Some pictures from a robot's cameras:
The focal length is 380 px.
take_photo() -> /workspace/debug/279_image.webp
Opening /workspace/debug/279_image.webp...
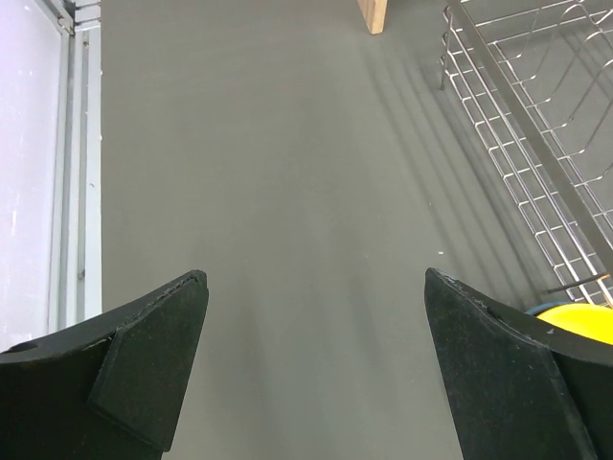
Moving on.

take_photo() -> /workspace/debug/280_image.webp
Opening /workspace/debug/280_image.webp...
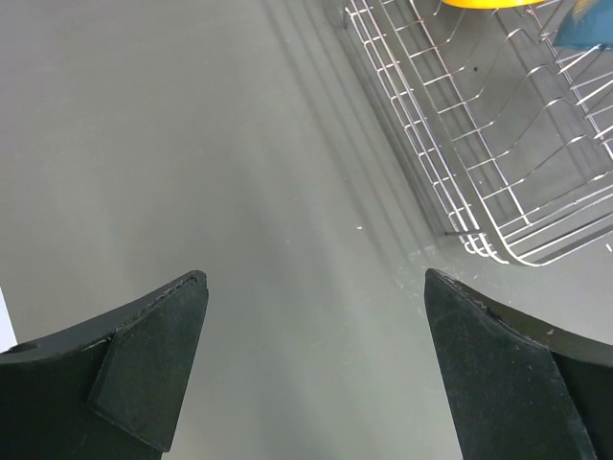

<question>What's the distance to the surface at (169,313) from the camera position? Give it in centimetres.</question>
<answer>11.2 centimeters.</answer>
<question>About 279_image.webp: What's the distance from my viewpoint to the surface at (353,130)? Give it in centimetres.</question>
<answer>39.1 centimeters.</answer>
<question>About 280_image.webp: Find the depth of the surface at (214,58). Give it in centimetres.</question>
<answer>36.5 centimeters.</answer>
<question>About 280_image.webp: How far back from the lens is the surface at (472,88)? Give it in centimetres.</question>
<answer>38.0 centimeters.</answer>
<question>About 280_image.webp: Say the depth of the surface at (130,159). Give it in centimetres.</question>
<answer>34.6 centimeters.</answer>
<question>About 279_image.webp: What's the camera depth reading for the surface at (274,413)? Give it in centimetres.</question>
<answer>30.3 centimeters.</answer>
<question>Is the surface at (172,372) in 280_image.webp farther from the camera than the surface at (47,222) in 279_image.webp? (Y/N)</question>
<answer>N.</answer>
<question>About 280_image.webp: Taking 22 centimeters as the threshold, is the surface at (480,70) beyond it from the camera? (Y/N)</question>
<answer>Y.</answer>
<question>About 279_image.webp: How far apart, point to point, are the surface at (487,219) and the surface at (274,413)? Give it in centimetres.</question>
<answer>25.7 centimeters.</answer>
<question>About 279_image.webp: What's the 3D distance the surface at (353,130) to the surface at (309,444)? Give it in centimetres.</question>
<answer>29.4 centimeters.</answer>
